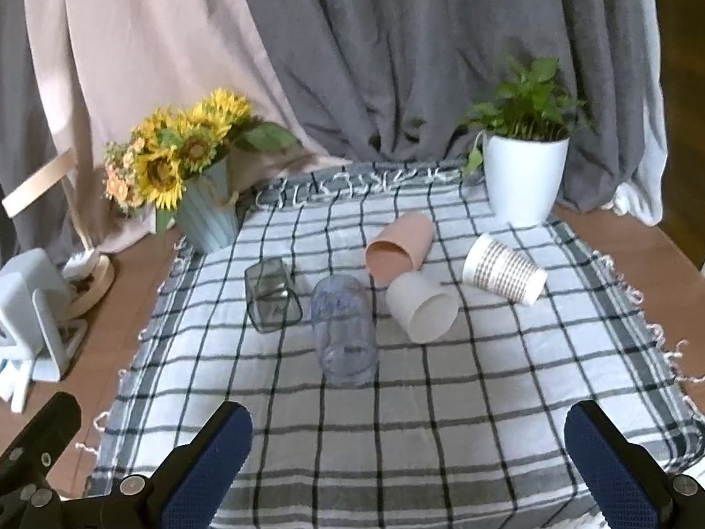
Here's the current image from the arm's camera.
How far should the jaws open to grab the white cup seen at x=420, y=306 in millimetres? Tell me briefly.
About 61mm, judging by the image.
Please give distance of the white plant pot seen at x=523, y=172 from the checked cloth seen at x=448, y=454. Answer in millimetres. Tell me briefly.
Around 410mm, point to point.
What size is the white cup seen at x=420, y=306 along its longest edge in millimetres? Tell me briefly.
86mm.
